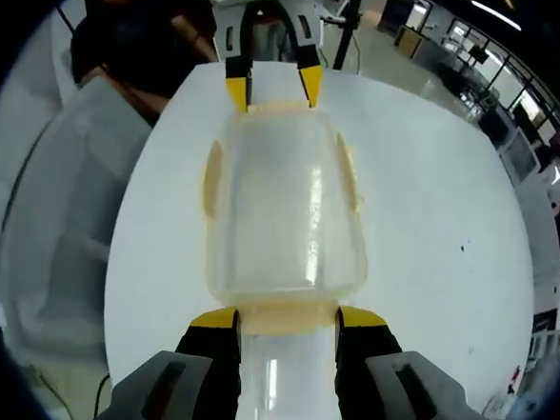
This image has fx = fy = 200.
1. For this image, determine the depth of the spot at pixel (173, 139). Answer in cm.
about 29.9 cm
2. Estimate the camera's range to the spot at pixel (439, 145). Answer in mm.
about 366 mm
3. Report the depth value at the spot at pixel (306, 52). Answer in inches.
about 5.7 in
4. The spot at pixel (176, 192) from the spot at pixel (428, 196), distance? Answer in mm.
about 412 mm
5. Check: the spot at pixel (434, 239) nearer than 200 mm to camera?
nope
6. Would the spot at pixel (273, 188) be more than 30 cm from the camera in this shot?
nope
